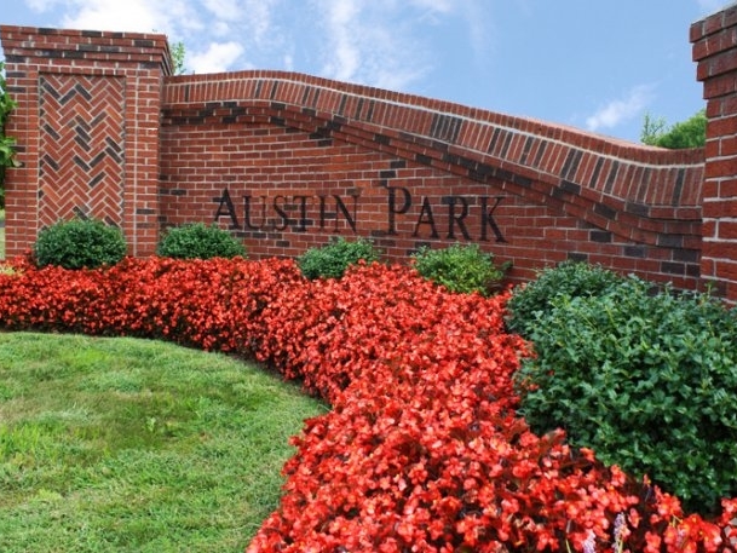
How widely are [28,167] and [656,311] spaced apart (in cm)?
892

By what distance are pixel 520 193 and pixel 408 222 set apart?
147 cm

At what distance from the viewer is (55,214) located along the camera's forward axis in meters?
9.93

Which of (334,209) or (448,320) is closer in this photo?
(448,320)

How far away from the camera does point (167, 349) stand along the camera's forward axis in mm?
6546

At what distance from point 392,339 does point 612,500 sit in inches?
101

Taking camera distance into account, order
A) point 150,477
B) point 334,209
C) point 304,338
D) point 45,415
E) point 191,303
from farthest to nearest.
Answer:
point 334,209
point 191,303
point 304,338
point 45,415
point 150,477

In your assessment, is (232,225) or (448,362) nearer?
(448,362)

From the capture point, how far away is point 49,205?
9.93 m

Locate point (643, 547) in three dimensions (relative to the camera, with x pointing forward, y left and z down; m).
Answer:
(2.38, -0.89, 0.88)

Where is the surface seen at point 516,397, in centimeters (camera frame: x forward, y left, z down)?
(331, -66, 54)

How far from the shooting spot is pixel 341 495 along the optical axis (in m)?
2.63

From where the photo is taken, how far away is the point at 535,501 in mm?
2401

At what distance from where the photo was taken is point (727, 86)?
4.11m

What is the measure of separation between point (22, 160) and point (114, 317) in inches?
144

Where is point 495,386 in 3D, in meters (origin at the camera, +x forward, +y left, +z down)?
(3.52, -0.61, 0.53)

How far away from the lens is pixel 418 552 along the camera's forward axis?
2.31 meters

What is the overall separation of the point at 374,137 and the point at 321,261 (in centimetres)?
160

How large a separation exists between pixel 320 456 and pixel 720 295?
2.55 metres

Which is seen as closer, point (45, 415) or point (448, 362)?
point (448, 362)

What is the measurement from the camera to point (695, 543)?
7.26ft

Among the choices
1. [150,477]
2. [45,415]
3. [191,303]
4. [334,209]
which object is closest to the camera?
[150,477]

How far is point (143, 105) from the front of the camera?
988 centimetres
